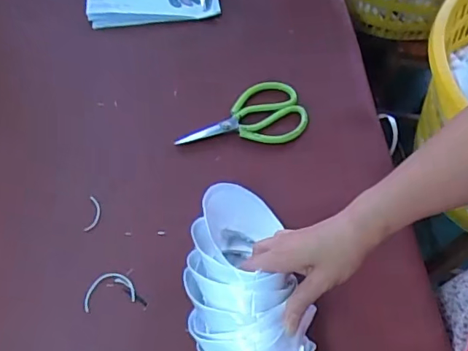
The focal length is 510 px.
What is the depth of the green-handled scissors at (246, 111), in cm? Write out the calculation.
Edge pixels: (175, 140), (295, 139)
True size across the view ≈ 17.4 cm
Size in the image = √((295 - 175)² + (140 - 139)²) = 120 px
Depth = focal length × true size / size in the image = 510 × 17.4 / 120 = 74.0 cm
